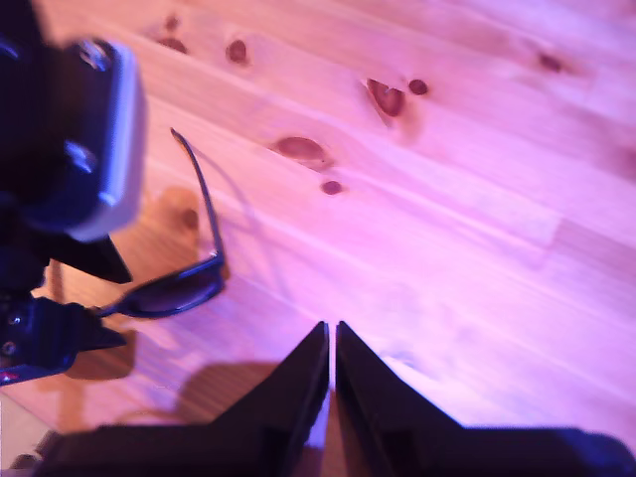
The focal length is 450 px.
Along the camera's viewing axis, the sunglasses at pixel <188, 283> is 0.294 m out.
The distance from the camera to pixel <598, 282> is 0.290 m.
In the real scene, the sunglasses at pixel <188, 283> and pixel <200, 116> are separated by 0.137 m, point to point.
Pixel <526, 120> is at a depth of 0.337 m.
Between pixel <161, 393> and pixel <438, 92>, the one that comes first in depth is pixel <161, 393>.
